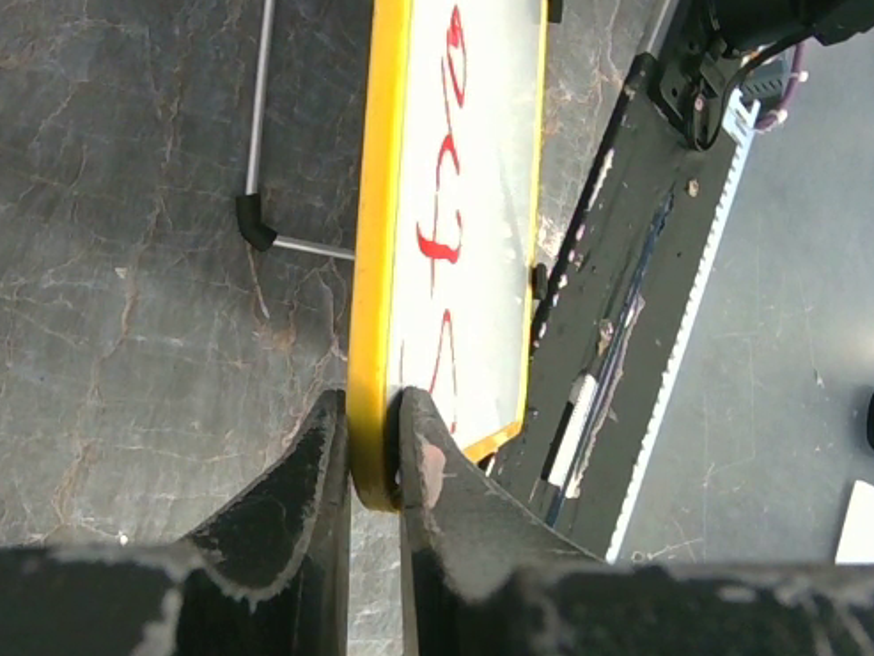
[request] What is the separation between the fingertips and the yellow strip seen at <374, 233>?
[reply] Around 0.038 metres.
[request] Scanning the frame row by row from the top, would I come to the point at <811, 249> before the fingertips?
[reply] Yes.
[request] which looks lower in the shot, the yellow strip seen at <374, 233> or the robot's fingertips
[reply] The robot's fingertips.
